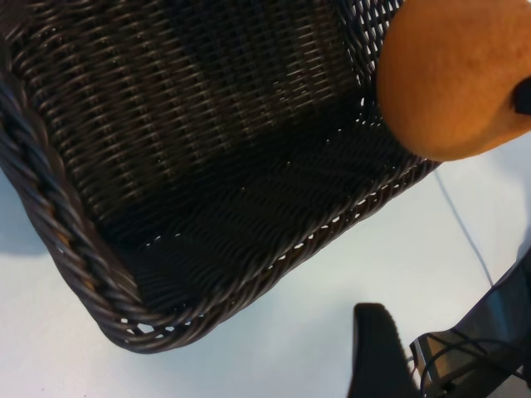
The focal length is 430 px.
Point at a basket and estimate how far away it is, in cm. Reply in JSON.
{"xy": [192, 144], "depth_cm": 25.9}
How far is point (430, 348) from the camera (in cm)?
44.5
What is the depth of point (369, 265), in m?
0.378
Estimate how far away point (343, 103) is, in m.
0.322
